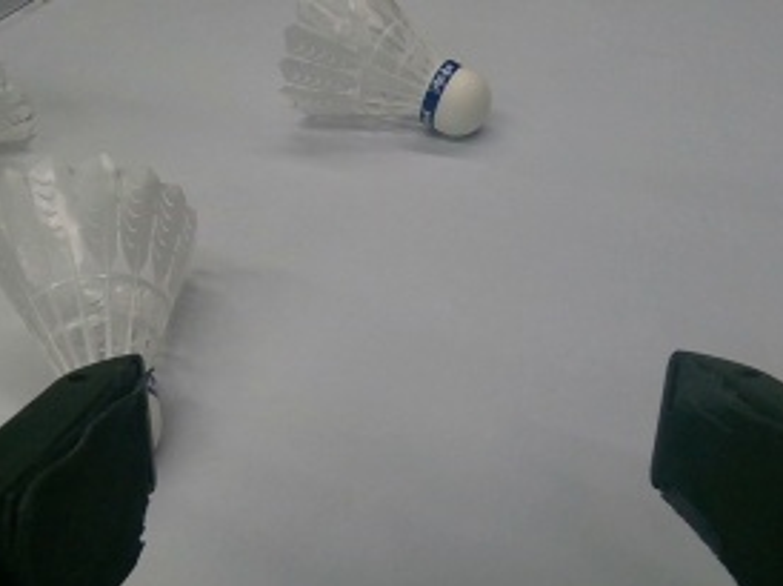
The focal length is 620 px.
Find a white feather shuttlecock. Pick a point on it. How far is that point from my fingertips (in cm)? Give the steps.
Where the fingertips would meet: pixel (399, 379), depth ≈ 11.2 cm
White feather shuttlecock: pixel (361, 70), depth ≈ 24.2 cm
Ahead = object depth - fingertip depth = 24.2 - 11.2 = 13.0 cm
Right of the fingertips ≈ -0.5 cm
Down from the fingertips ≈ -11.3 cm
Straight-line distance = √(ahead² + right² + down²) = √(13.0² + (-0.5)² + (-11.3)²) = 17.2 cm
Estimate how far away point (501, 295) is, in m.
0.193
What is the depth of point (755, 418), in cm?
7.6
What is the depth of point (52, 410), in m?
0.075
